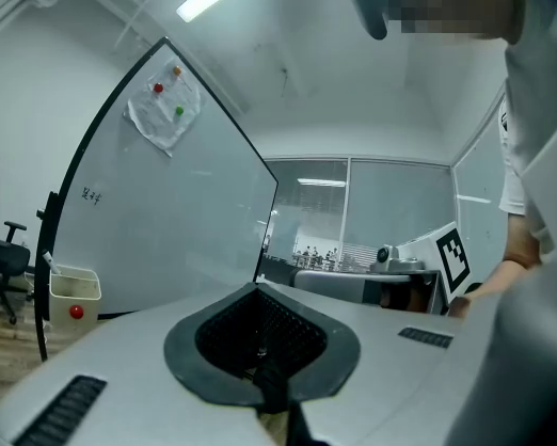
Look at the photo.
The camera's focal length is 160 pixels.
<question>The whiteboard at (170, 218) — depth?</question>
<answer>Approx. 47.2 centimetres</answer>
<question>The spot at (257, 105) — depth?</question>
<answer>Approx. 257.2 centimetres</answer>
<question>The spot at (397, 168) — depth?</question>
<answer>Approx. 160.2 centimetres</answer>
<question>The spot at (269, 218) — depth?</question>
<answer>Approx. 129.8 centimetres</answer>
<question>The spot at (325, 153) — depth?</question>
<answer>Approx. 193.3 centimetres</answer>
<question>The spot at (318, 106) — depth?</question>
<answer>Approx. 207.4 centimetres</answer>
